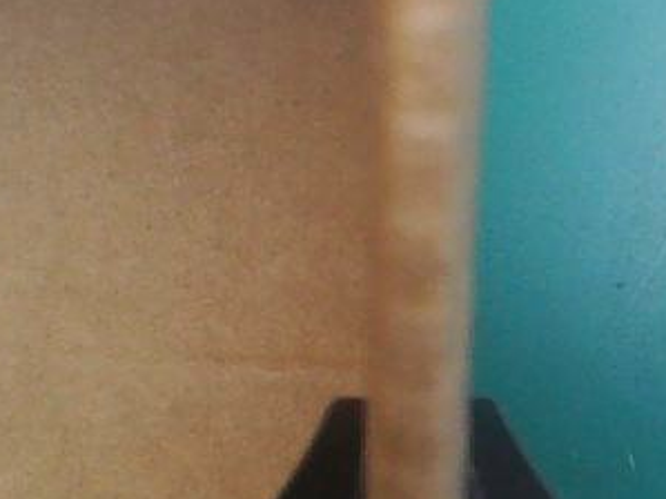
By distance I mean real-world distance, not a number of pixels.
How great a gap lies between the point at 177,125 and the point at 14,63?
0.027m

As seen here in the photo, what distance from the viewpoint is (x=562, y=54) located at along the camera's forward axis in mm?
393

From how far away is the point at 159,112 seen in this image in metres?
0.173

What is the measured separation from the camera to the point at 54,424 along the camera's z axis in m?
0.188

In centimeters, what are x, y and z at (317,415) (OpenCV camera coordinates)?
(-0.2, 2.7, 18.1)

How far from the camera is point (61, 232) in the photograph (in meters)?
0.180

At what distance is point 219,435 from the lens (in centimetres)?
18.5

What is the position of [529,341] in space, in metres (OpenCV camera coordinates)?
(0.067, 0.032, 0.377)

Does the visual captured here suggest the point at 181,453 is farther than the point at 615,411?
No

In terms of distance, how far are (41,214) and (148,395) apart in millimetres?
34

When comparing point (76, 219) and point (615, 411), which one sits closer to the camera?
point (76, 219)

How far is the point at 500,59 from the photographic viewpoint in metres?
0.404

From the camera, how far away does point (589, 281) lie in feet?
1.221

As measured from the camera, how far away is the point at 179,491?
188 millimetres

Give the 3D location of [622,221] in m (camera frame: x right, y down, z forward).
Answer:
(0.099, -0.009, 0.371)

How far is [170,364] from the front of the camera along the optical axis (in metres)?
0.183

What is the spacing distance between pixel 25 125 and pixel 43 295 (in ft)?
0.091

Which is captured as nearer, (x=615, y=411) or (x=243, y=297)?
(x=243, y=297)

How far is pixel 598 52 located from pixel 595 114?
2.4 cm

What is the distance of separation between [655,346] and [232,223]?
0.222 metres
